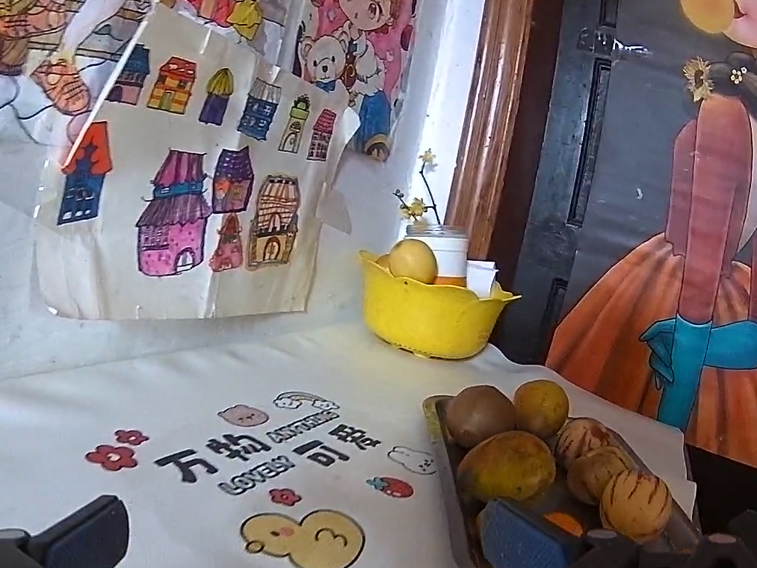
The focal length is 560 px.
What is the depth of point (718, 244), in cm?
75.1
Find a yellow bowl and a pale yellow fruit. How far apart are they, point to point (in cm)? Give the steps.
Yellow bowl: pixel (421, 318), depth: about 64.0 cm
Pale yellow fruit: pixel (413, 261), depth: about 61.2 cm
Gap in the image plane: about 6.5 cm
Depth gap = 64.0 - 61.2 = 2.8 cm
Straight-line distance = sqrt(gap in the image plane^2 + depth gap^2) = sqrt(6.5^2 + 2.8^2) = 7.1 cm
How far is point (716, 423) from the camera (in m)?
0.80
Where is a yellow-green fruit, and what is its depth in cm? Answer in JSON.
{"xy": [513, 463], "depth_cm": 32.9}
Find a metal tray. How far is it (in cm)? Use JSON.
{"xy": [679, 538], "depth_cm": 31.9}
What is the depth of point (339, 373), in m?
0.56
